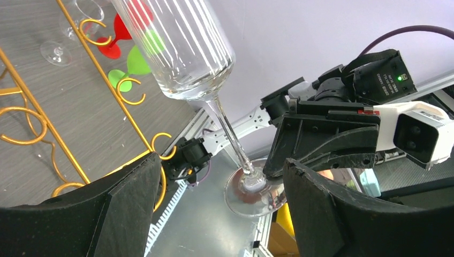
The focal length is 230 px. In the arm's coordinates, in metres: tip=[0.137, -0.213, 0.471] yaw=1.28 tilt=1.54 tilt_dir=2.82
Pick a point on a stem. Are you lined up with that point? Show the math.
Stem: pixel (222, 118)
Where the gripper would land if lowered straight down: (15, 250)
Error right in the picture ≈ 0.011 m
Error up in the picture ≈ 0.046 m
Picture right, in the arm's axes = (cos(yaw), sin(yaw)) = (cos(1.28), sin(1.28)) = (0.287, 0.958)
Picture up, in the arm's axes = (-sin(yaw), cos(yaw)) = (-0.958, 0.287)
Move = error right × picture right + error up × picture up = 0.011 × (0.287, 0.958) + 0.046 × (-0.958, 0.287) = (-0.041, 0.024) m
Target = tip + move = (0.137, -0.213) + (-0.041, 0.024) = (0.096, -0.189) m
Distance to move = √((-0.041)² + 0.024²) = 0.048 m
Lined up (within 0.02 m)? 0.048 ≥ 0.02, so no
